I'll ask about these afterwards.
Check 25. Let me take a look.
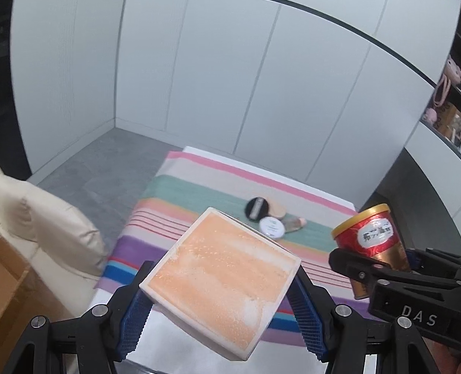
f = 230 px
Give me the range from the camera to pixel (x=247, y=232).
Somewhere near 9.8 centimeters.
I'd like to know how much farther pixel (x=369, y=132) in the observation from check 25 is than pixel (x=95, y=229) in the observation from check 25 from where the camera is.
Around 73.7 centimeters, I think.
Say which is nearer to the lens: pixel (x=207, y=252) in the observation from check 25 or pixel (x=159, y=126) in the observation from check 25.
The closer one is pixel (x=207, y=252) in the observation from check 25.
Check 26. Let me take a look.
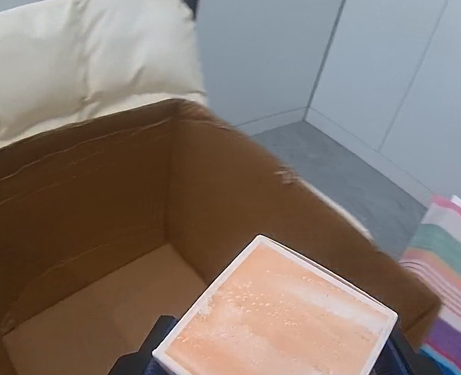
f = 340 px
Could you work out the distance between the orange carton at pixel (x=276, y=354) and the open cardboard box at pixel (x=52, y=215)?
Roughly 29.3 centimeters in a straight line.
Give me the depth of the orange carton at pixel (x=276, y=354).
The depth is 7.7 centimeters.
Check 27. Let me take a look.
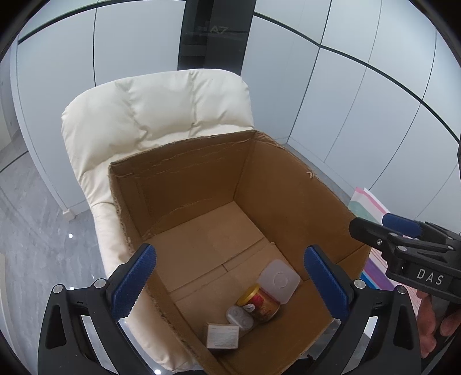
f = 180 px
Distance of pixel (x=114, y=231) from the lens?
Estimated at 25.2 centimeters.
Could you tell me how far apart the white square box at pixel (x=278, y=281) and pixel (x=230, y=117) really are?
Best guess: 42.6 centimeters.
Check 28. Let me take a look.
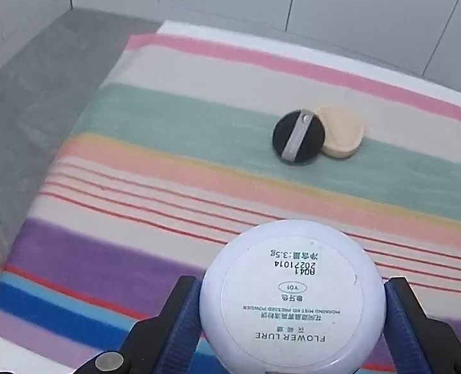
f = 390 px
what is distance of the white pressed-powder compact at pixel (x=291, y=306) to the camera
Somewhere near 10.6 centimeters.
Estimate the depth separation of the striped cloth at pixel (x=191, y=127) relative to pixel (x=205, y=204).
Around 5.5 centimeters, I think.
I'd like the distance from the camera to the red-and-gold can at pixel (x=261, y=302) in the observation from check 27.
Maybe 26.3 centimeters.
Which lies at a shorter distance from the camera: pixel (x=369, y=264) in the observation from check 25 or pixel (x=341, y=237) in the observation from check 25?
The nearer one is pixel (x=369, y=264) in the observation from check 25.
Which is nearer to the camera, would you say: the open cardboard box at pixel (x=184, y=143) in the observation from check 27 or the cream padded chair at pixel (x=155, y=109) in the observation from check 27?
That would be the open cardboard box.
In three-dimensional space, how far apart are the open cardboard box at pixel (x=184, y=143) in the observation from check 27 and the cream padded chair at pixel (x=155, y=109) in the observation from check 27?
Close to 18.9 centimeters.
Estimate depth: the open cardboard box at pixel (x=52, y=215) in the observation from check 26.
About 30.3 centimeters.
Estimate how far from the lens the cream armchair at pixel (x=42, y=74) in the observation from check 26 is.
Looks like 38.4 centimeters.
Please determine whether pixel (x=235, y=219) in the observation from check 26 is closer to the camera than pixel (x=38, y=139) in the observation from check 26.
No
